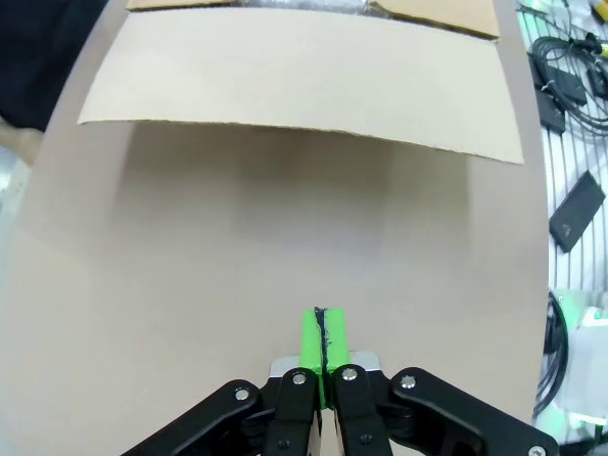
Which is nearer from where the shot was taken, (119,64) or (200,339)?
(119,64)

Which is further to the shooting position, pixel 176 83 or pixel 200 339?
pixel 200 339

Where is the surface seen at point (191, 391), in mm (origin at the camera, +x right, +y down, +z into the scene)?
(-102, 148, 303)

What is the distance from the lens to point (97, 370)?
305 mm

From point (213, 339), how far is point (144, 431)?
11.9 cm

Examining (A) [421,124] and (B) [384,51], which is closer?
(A) [421,124]

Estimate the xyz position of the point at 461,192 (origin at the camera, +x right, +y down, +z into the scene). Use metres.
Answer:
(0.158, -0.035, 0.348)

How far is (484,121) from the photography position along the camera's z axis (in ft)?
0.782

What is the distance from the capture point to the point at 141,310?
0.321m

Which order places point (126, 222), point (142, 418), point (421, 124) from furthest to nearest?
1. point (126, 222)
2. point (142, 418)
3. point (421, 124)

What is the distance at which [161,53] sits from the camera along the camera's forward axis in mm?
262

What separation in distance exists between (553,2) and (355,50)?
701mm

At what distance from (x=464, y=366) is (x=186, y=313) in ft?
0.864

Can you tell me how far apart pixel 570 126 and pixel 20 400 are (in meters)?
0.914

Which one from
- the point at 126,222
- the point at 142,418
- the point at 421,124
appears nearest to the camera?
the point at 421,124

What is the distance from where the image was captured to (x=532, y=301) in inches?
12.66

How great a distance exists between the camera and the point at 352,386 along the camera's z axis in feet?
0.322

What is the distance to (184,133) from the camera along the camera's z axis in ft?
1.194

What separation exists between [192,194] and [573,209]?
556 mm

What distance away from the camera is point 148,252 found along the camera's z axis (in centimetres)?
33.5

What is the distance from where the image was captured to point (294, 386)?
100 mm

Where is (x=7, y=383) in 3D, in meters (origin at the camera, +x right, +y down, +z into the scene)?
(-0.338, 0.179, 0.296)

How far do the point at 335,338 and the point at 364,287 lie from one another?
20.3cm
